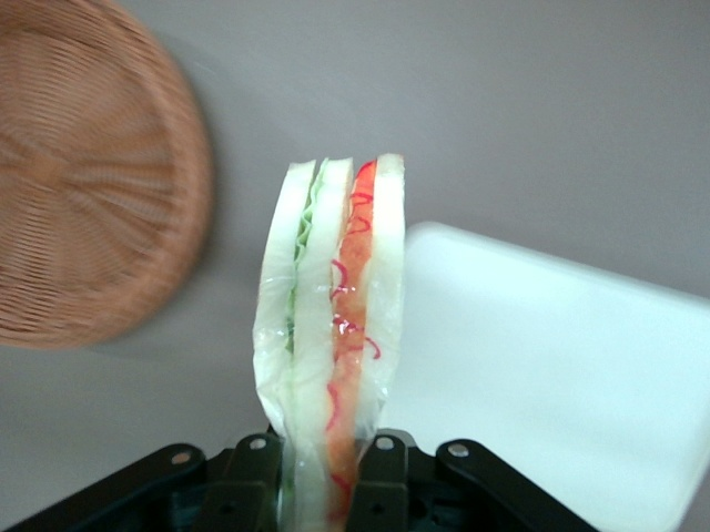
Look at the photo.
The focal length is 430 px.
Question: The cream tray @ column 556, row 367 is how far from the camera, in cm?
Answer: About 43.0 cm.

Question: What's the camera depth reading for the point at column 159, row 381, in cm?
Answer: Depth: 42.6 cm.

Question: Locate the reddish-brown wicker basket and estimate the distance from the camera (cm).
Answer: column 88, row 178, 37.3 cm

